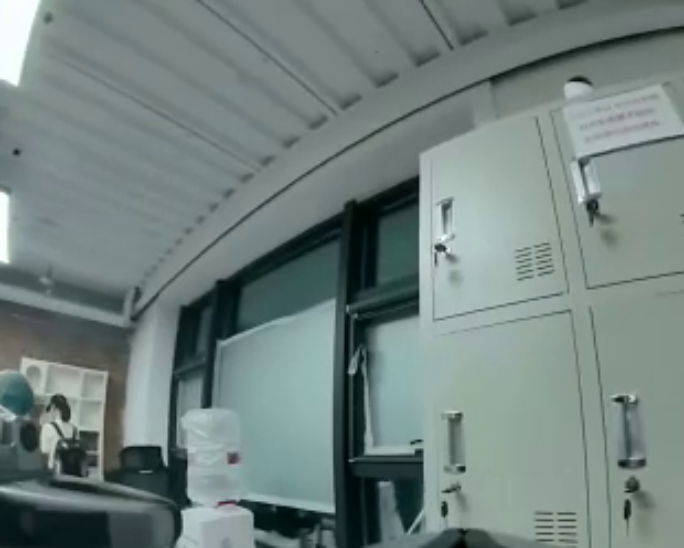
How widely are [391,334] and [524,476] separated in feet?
4.359

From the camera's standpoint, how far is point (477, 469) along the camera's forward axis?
17.60 inches

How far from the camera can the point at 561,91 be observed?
1.171 meters

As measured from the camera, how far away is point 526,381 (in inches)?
17.67

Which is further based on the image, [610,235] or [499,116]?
[499,116]

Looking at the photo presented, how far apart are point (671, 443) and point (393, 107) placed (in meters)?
1.876

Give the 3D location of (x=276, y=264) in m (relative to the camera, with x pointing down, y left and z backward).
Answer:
(-0.089, 0.545, -2.989)

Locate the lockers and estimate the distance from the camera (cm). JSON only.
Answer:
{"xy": [680, 354], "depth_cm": 29.2}

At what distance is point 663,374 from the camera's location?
30.1 cm

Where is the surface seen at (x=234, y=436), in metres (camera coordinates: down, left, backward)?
(0.773, 0.582, -1.616)

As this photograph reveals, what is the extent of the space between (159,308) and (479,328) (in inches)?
161.70

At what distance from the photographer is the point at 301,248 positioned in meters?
2.740

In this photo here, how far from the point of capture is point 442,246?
2.124 ft

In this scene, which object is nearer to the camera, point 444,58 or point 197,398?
point 444,58

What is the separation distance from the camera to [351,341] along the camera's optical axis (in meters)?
1.823

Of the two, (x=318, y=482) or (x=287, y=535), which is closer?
(x=318, y=482)

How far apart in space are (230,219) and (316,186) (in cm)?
85.5

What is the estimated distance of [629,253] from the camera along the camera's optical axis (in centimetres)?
40.3
